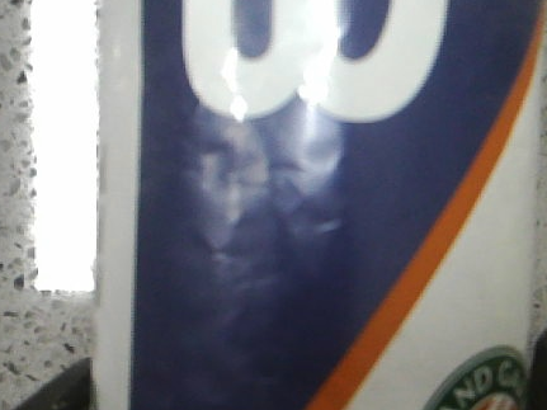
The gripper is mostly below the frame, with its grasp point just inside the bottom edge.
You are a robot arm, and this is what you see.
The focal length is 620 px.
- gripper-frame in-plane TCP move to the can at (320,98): Left 2 mm, up 60 mm
